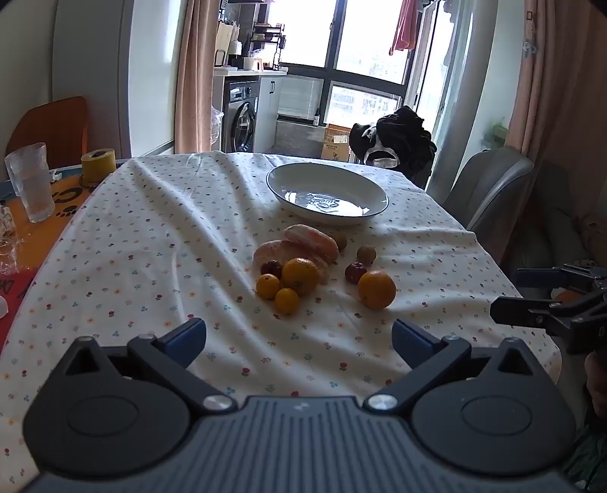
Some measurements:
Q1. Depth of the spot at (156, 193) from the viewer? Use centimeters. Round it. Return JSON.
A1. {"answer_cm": 42}

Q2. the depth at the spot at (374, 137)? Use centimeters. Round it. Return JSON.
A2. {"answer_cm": 129}

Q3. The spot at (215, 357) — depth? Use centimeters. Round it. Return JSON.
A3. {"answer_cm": 22}

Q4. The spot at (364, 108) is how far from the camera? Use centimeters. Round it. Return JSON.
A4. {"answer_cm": 265}

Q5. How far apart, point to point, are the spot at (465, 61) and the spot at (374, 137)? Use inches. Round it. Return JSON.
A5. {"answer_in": 26}

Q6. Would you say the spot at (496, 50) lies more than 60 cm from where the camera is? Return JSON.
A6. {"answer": true}

